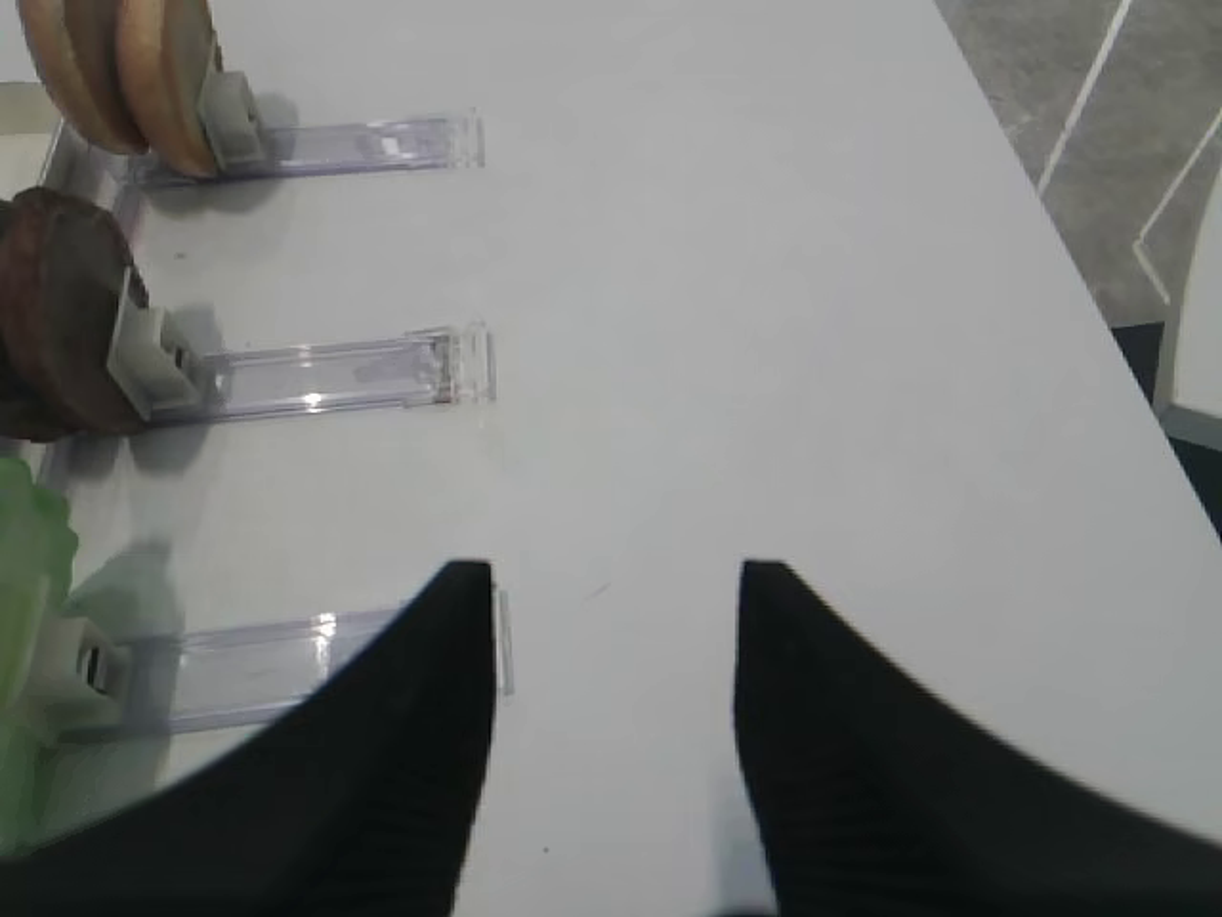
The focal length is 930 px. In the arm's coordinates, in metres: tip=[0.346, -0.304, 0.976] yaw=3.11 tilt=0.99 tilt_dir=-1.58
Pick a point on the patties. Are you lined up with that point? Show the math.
Patties: at (58, 316)
Going straight down, the gripper lands at: (624, 885)
Error right in the picture ≈ -0.190 m
Error up in the picture ≈ 0.163 m
Picture right, in the arm's axes = (cos(yaw), sin(yaw)) = (cos(3.11), sin(3.11)) = (-1.000, 0.032)
Picture up, in the arm's axes = (-sin(yaw), cos(yaw)) = (-0.032, -1.000)
Move = error right · picture right + error up · picture up = -0.190 · (-1.000, 0.032) + 0.163 · (-0.032, -1.000) = (0.185, -0.169) m
Target = tip + move = (0.346, -0.304) + (0.185, -0.169) = (0.531, -0.473) m
Length of the move = √(0.185² + (-0.169)²) = 0.251 m
Lined up (within 0.02 m)? 0.251 ≥ 0.02, so no
